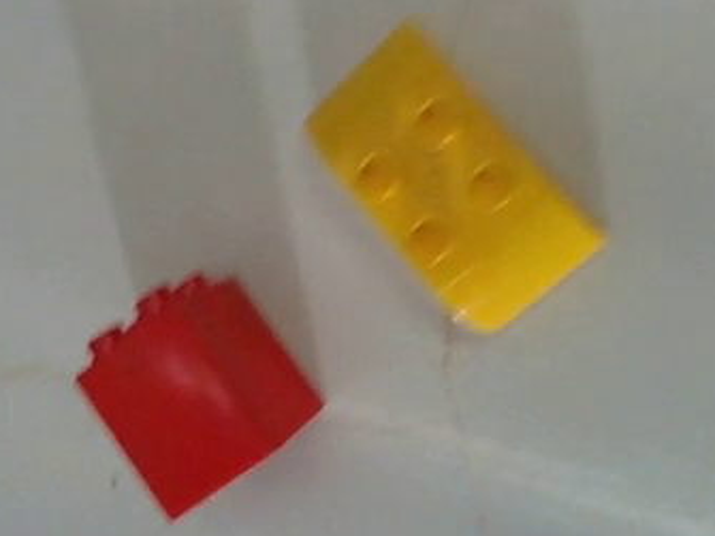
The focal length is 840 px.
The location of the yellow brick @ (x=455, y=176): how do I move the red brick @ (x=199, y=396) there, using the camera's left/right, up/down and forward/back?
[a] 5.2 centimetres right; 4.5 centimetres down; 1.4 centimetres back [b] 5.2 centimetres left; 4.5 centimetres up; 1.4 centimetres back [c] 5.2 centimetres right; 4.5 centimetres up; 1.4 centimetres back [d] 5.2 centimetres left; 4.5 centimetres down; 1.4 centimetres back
c
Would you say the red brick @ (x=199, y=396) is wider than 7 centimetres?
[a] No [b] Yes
a
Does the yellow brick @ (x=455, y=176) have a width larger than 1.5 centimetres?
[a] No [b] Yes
b
